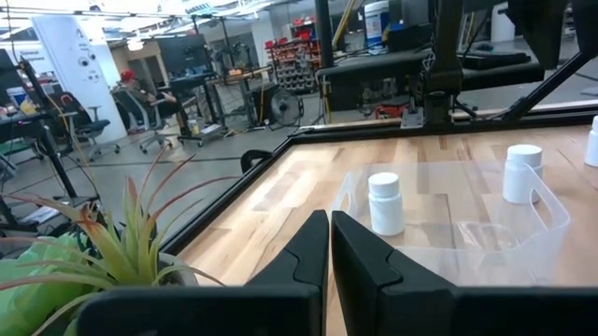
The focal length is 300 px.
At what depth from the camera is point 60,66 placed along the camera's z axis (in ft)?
11.234

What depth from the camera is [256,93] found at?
3.679 meters

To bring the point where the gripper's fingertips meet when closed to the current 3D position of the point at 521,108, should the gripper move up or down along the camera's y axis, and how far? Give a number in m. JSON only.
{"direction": "up", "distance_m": 0.148}

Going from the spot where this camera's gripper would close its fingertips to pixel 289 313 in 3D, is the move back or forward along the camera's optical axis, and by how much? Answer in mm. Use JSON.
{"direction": "back", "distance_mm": 74}

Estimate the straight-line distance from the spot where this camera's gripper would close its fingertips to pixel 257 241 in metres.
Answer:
0.322

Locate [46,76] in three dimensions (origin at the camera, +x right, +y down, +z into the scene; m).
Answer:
(-2.916, -1.087, 3.417)

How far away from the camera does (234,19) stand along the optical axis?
12.997ft

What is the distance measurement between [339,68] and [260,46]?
127.38 inches

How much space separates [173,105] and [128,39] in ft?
3.853

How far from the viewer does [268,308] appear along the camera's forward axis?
35 mm

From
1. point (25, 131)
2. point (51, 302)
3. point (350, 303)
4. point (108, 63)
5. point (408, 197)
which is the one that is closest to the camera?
point (350, 303)

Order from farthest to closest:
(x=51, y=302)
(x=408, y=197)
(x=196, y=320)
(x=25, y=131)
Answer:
1. (x=25, y=131)
2. (x=408, y=197)
3. (x=51, y=302)
4. (x=196, y=320)

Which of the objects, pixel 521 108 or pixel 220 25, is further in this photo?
pixel 220 25

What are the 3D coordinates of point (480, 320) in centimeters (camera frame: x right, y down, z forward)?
(2.2, 1.8, 3.6)

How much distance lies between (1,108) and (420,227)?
9.845 feet

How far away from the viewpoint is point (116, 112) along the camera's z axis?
3.804 m

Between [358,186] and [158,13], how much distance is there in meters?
4.568

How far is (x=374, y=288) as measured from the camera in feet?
0.199

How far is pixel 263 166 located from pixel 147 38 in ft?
14.032

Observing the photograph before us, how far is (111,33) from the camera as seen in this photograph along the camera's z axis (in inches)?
155.06

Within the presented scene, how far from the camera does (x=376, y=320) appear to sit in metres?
0.061

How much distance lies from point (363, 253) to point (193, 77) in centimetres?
399.8

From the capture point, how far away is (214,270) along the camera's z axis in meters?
0.374

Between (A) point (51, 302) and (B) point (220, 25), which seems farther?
(B) point (220, 25)

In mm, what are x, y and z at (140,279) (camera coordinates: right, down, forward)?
(-80, 54, 149)

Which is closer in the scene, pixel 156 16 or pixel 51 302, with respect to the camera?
pixel 51 302

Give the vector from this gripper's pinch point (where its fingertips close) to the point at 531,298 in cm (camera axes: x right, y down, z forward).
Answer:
(1.7, -0.4, -7.4)
